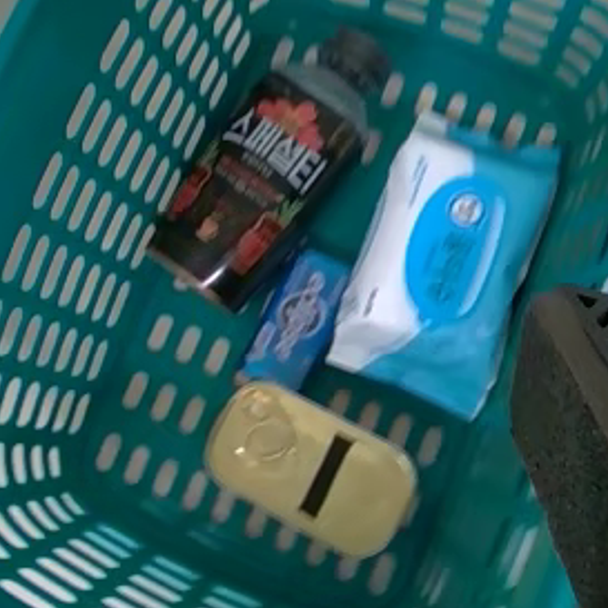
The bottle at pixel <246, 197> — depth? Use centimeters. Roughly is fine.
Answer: About 44cm.
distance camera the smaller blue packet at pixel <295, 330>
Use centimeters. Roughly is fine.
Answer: About 47cm.
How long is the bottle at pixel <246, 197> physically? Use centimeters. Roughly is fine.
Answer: About 16cm.
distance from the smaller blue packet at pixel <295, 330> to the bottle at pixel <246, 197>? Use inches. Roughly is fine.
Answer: About 3in.
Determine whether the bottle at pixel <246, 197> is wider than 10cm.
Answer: No.
